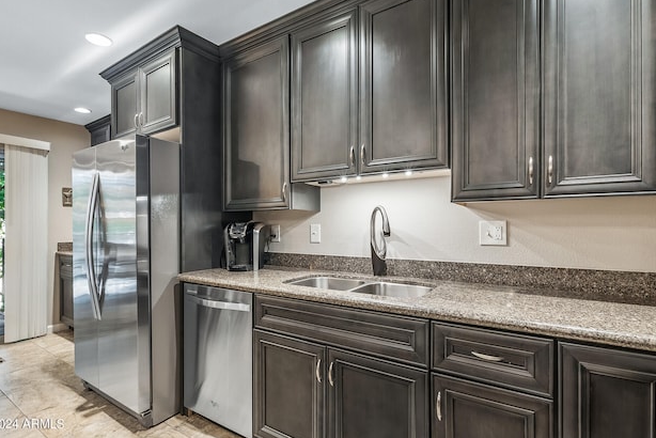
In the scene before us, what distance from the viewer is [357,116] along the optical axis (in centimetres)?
189

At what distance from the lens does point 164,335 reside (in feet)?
7.12

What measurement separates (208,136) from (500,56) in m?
1.86

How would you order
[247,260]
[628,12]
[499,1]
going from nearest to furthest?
[628,12] < [499,1] < [247,260]

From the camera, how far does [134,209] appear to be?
6.73ft

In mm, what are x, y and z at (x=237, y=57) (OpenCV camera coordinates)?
(-631, -1134, 2431)

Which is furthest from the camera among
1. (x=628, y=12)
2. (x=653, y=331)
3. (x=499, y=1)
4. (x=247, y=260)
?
(x=247, y=260)

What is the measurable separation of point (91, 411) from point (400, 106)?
106 inches

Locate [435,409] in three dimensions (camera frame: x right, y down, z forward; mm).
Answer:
(401, 711, 1302)

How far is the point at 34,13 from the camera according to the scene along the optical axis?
210cm

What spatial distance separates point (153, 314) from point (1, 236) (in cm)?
323

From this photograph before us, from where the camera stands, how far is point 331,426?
1.58 m

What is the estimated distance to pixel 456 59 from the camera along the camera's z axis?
62.1 inches

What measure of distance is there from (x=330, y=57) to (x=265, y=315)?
1.48 meters

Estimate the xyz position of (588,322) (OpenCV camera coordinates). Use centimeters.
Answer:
(82, 32, 109)

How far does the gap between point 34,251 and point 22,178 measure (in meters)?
0.79

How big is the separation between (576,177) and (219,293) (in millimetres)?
1813

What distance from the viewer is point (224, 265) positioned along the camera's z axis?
8.15ft

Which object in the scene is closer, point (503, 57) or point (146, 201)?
point (503, 57)

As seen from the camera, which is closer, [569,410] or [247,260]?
[569,410]

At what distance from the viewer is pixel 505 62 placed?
1.47 metres

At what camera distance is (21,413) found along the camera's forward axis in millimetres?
2285

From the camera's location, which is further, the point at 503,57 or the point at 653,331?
the point at 503,57
